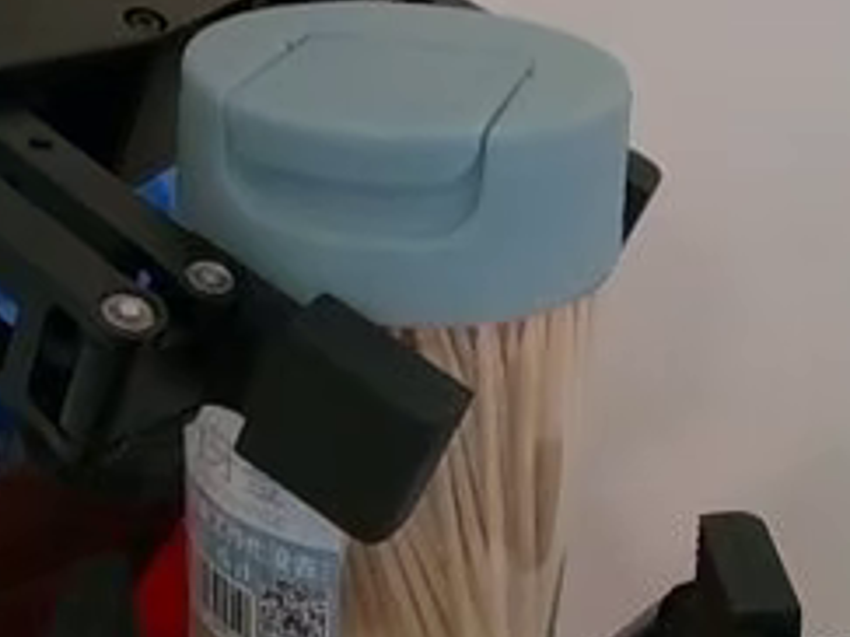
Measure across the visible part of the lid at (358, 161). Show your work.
Real span ≈ 4.3 cm
Endpoints: (185, 149), (624, 180)
Apparent span = √((624 − 185)² + (180 − 149)²) = 440 px
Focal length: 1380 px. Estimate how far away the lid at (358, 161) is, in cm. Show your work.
Depth = focal length × real span / apparent span = 1380 × 4.3 / 440 = 13.5 cm
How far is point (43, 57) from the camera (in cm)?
13.9
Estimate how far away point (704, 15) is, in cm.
43.9
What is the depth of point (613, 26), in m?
0.470
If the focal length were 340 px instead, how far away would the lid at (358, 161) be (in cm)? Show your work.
Depth = focal length × real span / apparent span = 340 × 4.3 / 440 = 3.3 cm
